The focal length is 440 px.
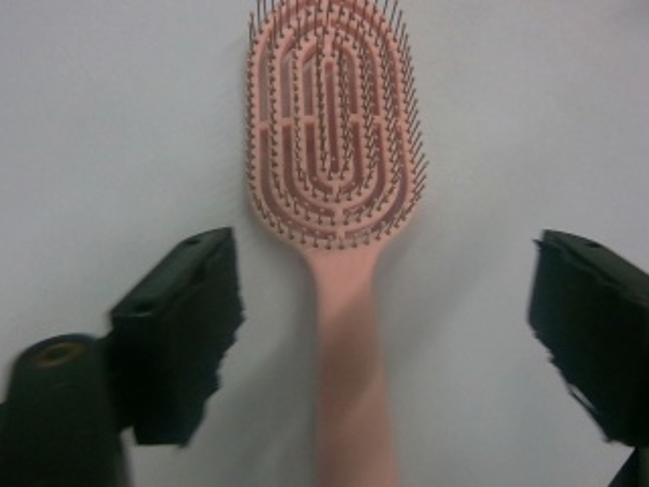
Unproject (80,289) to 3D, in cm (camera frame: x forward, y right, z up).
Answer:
(18.0, -9.8, -1.8)

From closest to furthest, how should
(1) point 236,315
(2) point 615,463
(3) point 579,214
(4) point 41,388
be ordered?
(4) point 41,388 < (1) point 236,315 < (2) point 615,463 < (3) point 579,214

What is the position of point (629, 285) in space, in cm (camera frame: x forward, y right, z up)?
(7.3, 5.2, -0.7)

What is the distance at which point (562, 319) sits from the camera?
0.087 m

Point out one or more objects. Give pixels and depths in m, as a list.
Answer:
- brush [337,153]: 0.185 m

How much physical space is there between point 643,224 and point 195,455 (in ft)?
0.700

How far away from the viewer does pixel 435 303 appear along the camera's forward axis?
7.15 inches

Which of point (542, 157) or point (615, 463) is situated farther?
point (542, 157)

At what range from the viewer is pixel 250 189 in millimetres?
186

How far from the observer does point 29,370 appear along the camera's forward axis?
0.066 m

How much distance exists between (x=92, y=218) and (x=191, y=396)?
0.444ft

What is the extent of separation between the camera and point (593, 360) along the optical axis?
78mm

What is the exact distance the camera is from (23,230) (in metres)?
0.185

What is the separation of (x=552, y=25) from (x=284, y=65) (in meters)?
0.136

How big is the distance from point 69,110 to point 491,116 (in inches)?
7.48

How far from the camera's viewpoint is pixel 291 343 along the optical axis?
0.177 metres

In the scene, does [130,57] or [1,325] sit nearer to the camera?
[1,325]

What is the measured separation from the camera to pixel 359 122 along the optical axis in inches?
7.44
